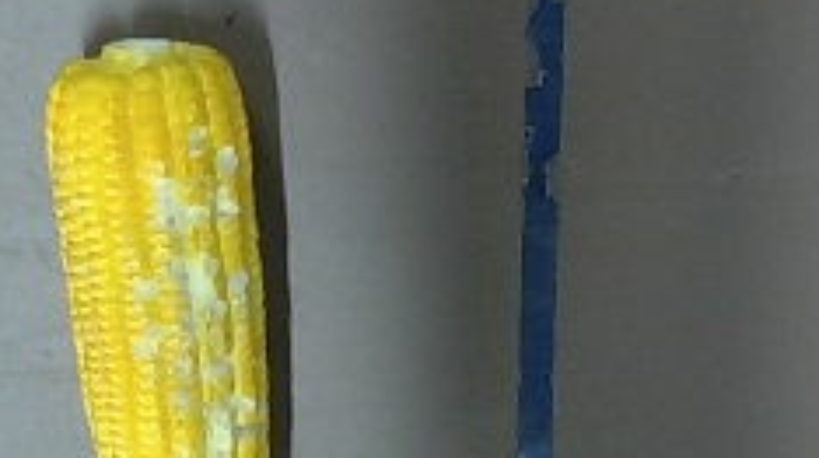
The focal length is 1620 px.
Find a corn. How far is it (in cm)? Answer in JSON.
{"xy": [148, 155], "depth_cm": 39.6}
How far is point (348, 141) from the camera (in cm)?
44.3
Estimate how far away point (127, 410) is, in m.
0.414
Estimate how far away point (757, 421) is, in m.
0.464
